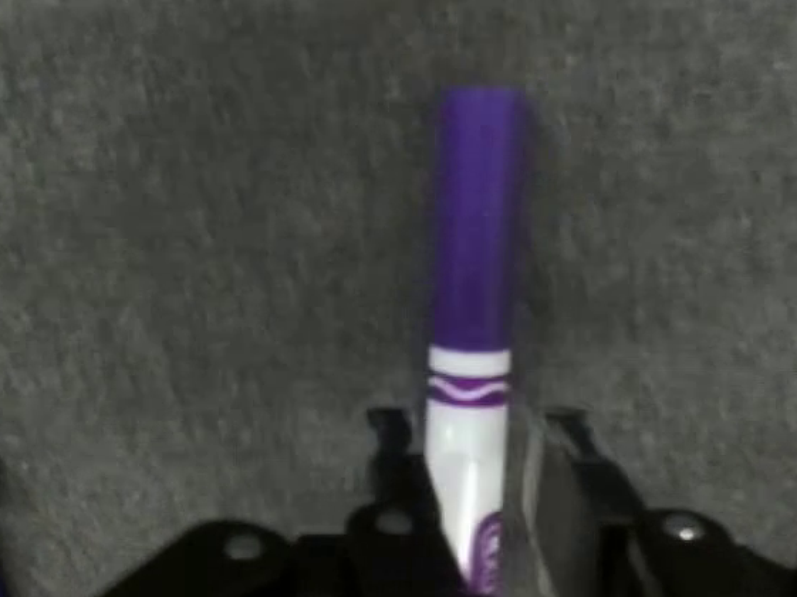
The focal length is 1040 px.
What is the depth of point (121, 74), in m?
0.183
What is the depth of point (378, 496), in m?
0.137
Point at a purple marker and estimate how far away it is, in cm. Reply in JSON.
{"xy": [485, 120], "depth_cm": 17.5}
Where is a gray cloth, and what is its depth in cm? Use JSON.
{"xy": [100, 53], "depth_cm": 18.2}
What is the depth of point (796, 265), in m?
0.192
